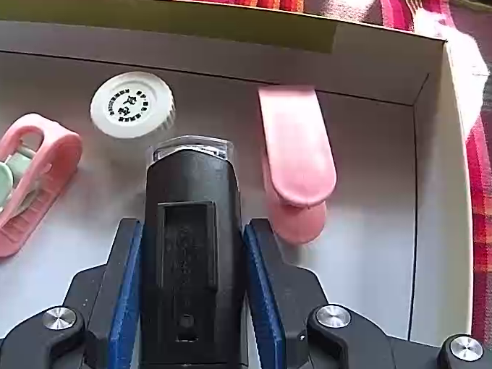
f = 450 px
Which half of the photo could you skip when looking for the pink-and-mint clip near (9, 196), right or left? right
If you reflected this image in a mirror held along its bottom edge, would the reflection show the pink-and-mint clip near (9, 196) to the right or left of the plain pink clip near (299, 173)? left
